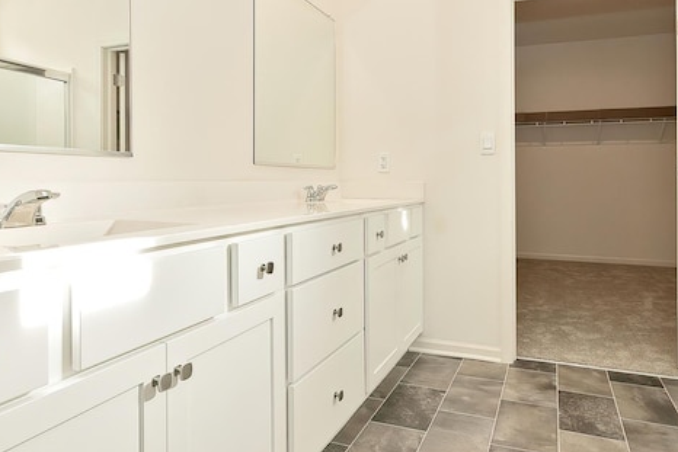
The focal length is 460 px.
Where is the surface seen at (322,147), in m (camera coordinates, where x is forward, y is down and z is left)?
(2.61, -0.45, 0.09)

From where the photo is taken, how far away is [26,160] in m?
1.26

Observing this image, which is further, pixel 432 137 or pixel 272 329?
pixel 432 137

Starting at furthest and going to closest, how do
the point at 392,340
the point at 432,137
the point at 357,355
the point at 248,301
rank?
the point at 432,137, the point at 392,340, the point at 357,355, the point at 248,301

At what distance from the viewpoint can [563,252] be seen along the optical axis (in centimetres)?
522

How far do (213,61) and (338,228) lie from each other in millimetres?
826

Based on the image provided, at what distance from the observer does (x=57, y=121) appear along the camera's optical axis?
4.34 feet

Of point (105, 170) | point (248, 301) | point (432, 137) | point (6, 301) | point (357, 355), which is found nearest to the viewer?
point (6, 301)

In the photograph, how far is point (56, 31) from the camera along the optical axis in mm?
1284

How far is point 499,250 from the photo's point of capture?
2.47 meters

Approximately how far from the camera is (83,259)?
811 mm

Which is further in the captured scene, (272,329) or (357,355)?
(357,355)

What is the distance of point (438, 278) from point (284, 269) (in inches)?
58.4

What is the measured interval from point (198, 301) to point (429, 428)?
122 centimetres

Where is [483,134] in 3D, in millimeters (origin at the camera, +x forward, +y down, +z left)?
(2450, -505, -800)

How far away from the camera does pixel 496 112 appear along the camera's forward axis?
2410 mm

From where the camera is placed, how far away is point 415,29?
257 centimetres

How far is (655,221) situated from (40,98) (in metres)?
5.45

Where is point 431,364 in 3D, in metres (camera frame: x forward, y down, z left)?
(2.53, 0.75, -0.51)

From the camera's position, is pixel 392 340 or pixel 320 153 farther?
pixel 320 153

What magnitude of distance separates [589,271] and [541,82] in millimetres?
2194

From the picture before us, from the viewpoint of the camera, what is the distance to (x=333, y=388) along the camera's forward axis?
64.9 inches

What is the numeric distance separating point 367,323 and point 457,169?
1.10 meters
